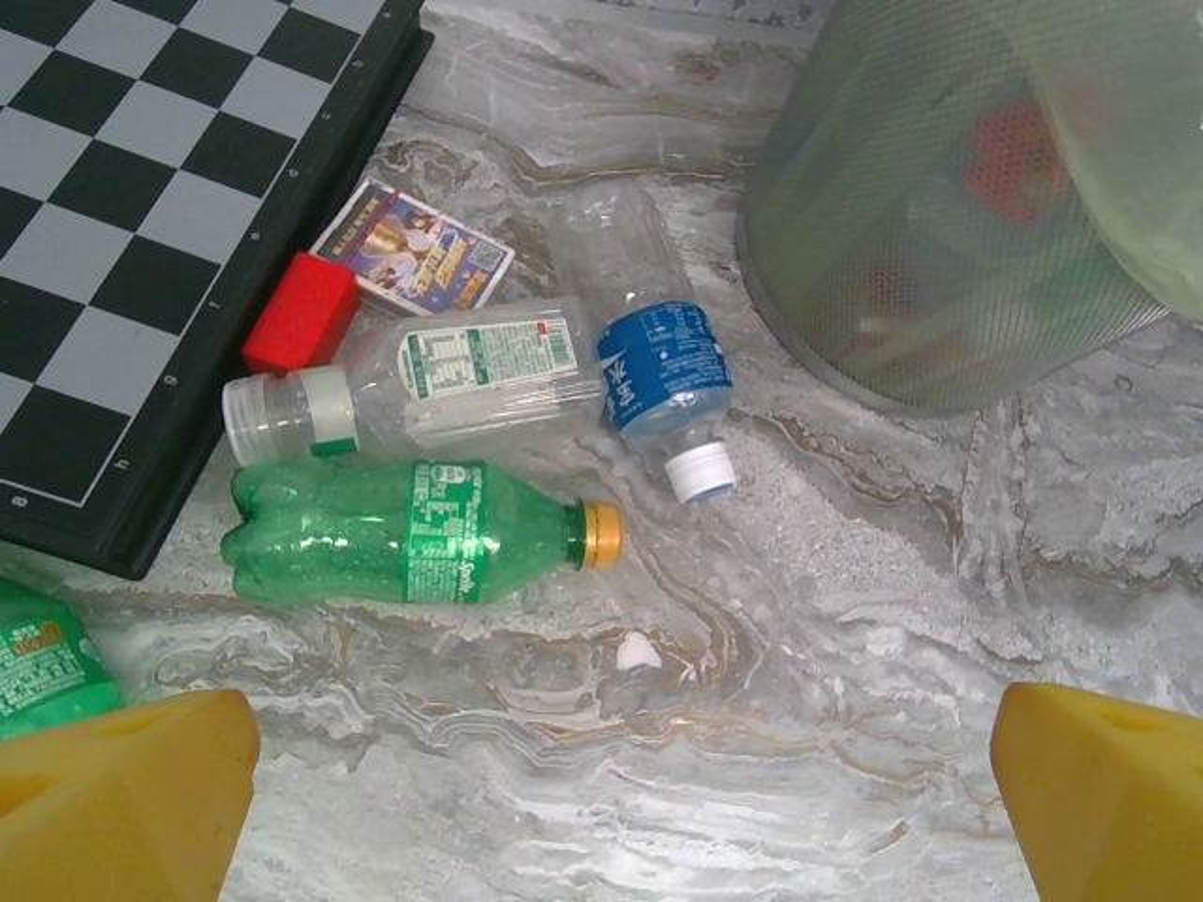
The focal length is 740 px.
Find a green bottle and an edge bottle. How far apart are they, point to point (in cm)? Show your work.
Green bottle: at (414, 536), depth ≈ 28.9 cm
Edge bottle: at (40, 666), depth ≈ 25.3 cm
Difference across the image ≈ 12.8 cm
Depth difference = 28.9 - 25.3 = 3.6 cm
Distance = √(difference across the image² + depth difference²) = √(12.8² + 3.6²) = 13.3 cm
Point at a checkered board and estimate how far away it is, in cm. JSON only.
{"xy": [111, 247], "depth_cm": 32.3}
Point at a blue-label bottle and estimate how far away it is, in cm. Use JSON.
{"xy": [651, 329], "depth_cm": 34.2}
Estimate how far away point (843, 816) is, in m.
0.346
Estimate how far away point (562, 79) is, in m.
0.467
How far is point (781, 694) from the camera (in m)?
0.360
